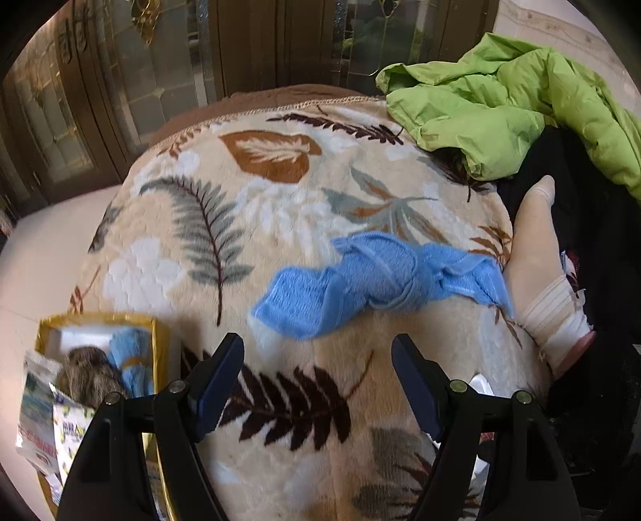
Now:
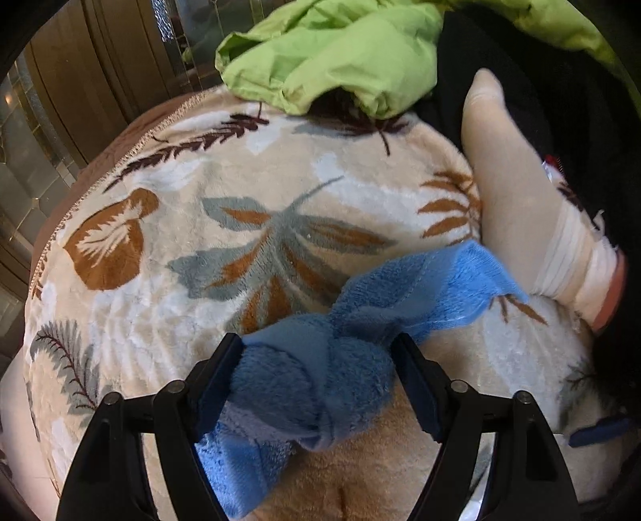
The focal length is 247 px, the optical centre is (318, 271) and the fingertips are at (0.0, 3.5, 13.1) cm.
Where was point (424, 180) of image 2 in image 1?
[482, 225]
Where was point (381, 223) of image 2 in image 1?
[448, 233]
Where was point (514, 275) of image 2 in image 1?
[510, 297]
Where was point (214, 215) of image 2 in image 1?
[357, 179]
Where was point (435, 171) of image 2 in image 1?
[491, 225]
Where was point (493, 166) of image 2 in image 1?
[525, 234]
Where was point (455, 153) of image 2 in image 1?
[507, 219]
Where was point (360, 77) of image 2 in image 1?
[473, 148]
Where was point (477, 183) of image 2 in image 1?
[512, 243]
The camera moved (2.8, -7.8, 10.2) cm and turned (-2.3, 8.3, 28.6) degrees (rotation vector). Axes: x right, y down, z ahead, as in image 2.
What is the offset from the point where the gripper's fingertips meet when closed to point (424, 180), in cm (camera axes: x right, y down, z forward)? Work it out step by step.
Match in image 1: (482, 225)
Lens distortion: too large to triangulate
Depth by eye ~ 18.0 cm
Right of the camera ~ 8.7 cm
Down from the camera ~ -7.4 cm
Offset = (right, down, depth) - fingertips = (8.7, -7.4, 18.0) - (0.0, 3.5, 13.1) = (8.7, -10.9, 4.9) cm
Between the fingers? no
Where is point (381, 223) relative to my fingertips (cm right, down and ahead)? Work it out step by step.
Match in image 1: (448, 233)
Lens distortion: too large to triangulate
Depth by eye ~ 16.7 cm
Right of the camera ~ 4.4 cm
Down from the camera ~ -3.3 cm
Offset = (right, down, depth) - fingertips = (4.4, -3.3, 16.7) - (0.0, 3.5, 13.1) = (4.4, -6.8, 3.6) cm
Between the fingers? no
